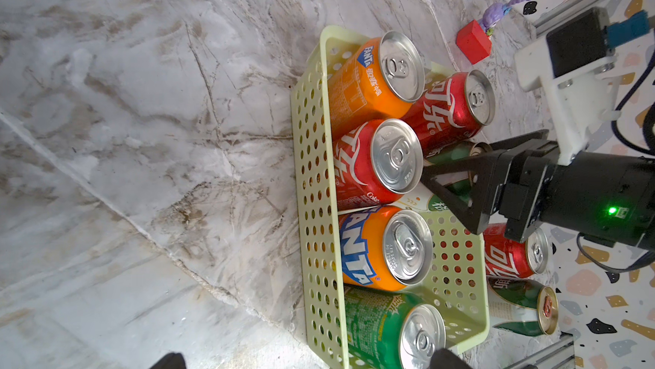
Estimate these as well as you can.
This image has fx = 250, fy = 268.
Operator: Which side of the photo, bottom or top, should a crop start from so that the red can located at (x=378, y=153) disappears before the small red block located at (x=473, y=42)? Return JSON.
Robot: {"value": "bottom"}
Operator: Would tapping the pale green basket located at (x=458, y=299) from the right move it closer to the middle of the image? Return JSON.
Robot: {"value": "yes"}
